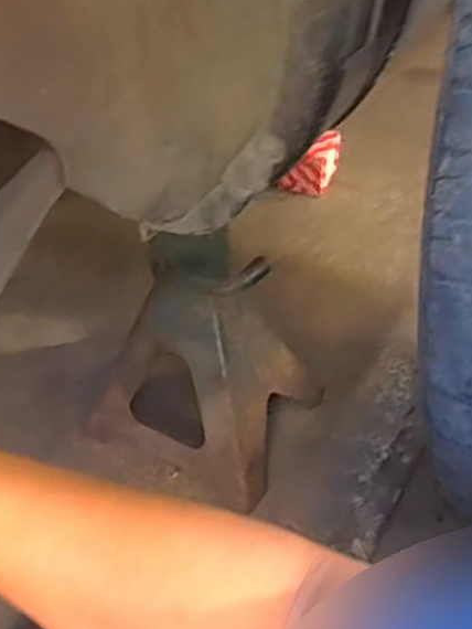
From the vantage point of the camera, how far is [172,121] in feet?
1.74

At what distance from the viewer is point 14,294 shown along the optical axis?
1.10 metres

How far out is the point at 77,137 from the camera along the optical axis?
563 millimetres

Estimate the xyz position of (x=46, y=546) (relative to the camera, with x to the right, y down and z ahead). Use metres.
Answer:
(-0.083, 0.102, 0.286)

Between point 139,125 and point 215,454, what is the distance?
413 mm

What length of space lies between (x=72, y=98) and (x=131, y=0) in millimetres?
105

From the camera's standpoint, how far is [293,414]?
88.3 cm

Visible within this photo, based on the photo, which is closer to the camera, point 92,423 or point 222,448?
point 222,448

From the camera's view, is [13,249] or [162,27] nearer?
[162,27]

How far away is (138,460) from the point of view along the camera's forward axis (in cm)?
86.7

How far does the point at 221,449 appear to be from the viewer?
79.8 cm

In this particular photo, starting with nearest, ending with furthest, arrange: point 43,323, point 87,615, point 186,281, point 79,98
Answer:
1. point 87,615
2. point 79,98
3. point 186,281
4. point 43,323

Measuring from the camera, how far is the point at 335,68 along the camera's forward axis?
365mm

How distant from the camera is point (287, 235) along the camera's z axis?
124.8 centimetres

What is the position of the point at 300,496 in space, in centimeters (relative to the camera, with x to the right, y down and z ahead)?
(7.8, 22.4, 82.0)

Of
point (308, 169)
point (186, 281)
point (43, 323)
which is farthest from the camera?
point (308, 169)

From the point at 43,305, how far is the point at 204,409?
443mm

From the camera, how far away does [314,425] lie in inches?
34.58

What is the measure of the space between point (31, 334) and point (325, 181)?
2.029 feet

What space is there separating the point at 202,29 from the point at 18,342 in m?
0.75

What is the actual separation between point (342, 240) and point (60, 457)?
588mm

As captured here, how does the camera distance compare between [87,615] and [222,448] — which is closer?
[87,615]

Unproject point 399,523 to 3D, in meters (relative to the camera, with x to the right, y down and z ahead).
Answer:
(0.202, 0.261, 0.832)
